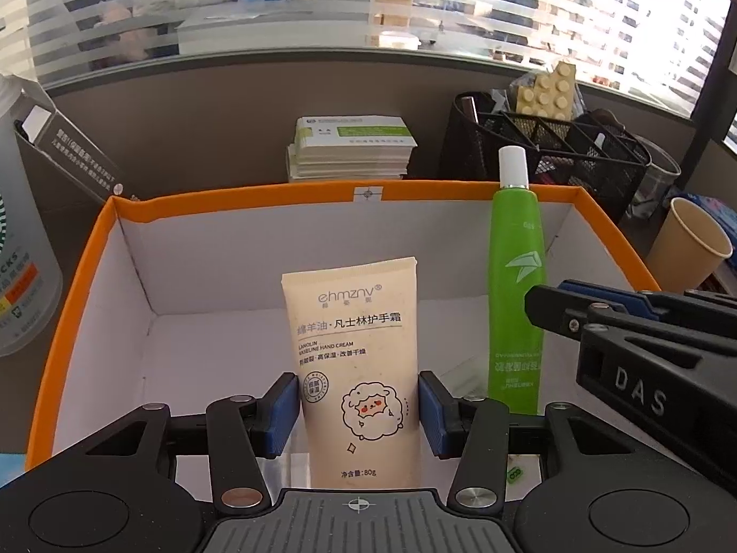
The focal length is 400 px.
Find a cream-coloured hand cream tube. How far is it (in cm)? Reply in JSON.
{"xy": [352, 319], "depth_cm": 14.7}
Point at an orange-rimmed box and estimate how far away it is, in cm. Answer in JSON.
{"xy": [173, 314], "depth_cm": 25.6}
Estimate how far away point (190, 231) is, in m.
0.20
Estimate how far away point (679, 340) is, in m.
0.09
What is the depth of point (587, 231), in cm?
22.5
